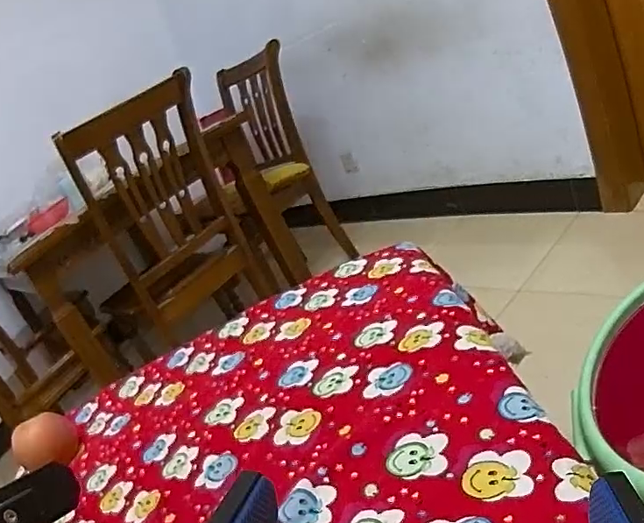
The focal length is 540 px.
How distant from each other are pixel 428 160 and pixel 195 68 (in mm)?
1468

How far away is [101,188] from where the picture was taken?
133.7cm

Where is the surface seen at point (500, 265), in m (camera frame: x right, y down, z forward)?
(0.559, 0.008, 1.644)

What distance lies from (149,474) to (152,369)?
0.212 meters

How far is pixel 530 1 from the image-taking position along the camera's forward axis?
1454 mm

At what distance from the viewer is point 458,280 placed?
1676 mm

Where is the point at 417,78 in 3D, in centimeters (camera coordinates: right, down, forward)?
(32.8, -68.8, 192.5)

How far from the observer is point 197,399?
493 mm

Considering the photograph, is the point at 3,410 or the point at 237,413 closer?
the point at 237,413

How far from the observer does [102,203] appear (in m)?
1.307

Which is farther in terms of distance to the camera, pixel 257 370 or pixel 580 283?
pixel 580 283

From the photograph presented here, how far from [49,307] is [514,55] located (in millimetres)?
1557

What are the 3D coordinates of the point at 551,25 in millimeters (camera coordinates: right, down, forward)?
(657, -750, 1451)

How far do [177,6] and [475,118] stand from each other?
1.764m

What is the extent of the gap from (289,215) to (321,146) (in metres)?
0.460

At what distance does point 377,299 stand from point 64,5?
2.736 metres

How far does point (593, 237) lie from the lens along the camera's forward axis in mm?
1531

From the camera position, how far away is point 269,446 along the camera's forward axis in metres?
0.375

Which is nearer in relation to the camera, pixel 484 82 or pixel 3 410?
pixel 3 410

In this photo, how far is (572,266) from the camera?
1449 mm

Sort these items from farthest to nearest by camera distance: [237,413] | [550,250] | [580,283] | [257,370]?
1. [550,250]
2. [580,283]
3. [257,370]
4. [237,413]

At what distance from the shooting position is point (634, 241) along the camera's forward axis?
4.653ft

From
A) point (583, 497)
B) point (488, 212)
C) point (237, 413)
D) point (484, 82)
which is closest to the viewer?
point (583, 497)
